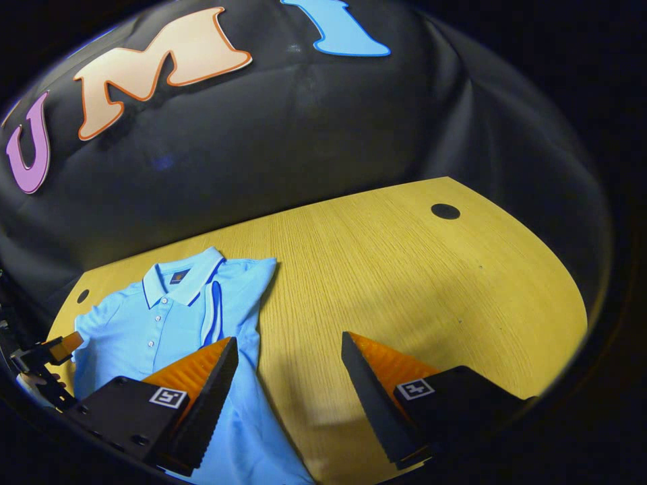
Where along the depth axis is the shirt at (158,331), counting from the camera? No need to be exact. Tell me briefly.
8 inches from the camera.

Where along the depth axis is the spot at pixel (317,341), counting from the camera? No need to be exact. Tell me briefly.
8 inches from the camera.

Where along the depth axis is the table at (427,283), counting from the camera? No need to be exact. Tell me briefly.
9 inches from the camera.

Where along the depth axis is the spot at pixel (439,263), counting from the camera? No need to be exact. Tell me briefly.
10 inches from the camera.

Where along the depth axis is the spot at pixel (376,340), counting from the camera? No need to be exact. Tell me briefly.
8 inches from the camera.

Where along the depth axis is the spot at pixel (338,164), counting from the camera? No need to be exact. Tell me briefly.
15 inches from the camera.

